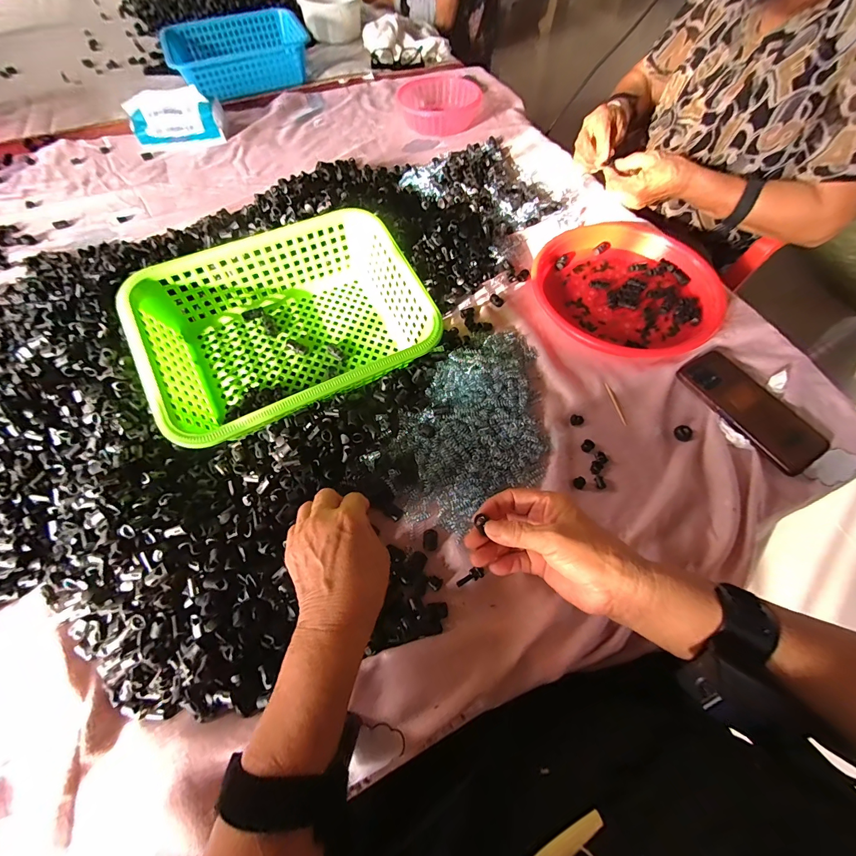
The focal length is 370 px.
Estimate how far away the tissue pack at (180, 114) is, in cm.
71.8
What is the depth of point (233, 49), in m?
0.806
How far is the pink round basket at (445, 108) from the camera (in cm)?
78.3
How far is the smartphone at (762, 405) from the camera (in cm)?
43.9
